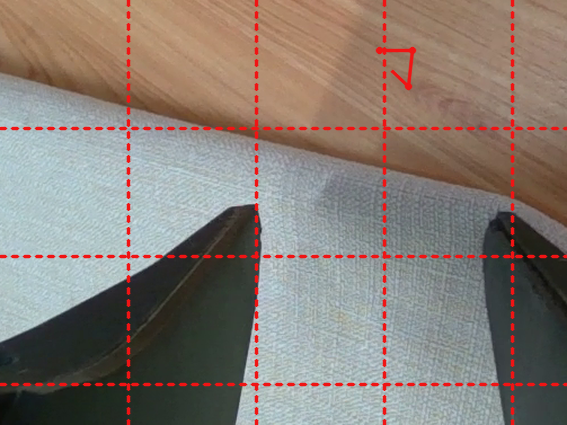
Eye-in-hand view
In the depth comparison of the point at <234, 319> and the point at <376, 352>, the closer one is the point at <234, 319>.
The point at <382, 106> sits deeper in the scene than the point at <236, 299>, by 3 centimetres.
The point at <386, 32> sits 16 centimetres from the camera.
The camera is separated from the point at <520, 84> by 14 centimetres.
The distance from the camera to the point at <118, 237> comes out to 23 centimetres.
